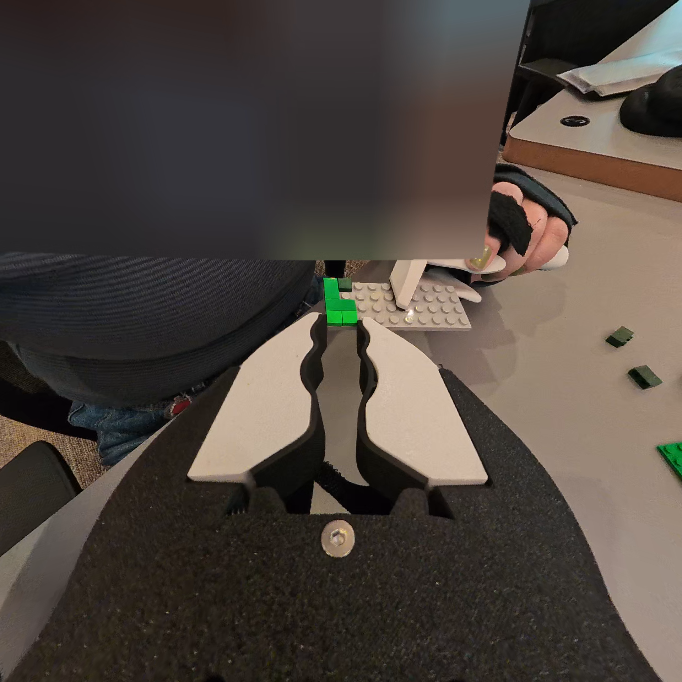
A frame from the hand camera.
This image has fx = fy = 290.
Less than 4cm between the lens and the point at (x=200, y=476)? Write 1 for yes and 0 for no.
0
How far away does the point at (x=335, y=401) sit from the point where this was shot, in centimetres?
The depth is 26cm.
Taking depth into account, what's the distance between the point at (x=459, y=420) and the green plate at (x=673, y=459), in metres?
It's about 0.23m.
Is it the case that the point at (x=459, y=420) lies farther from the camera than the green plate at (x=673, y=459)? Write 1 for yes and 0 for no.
0
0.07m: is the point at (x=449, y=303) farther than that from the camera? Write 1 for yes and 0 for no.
1
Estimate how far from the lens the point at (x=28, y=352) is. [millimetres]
Looks like 252mm.
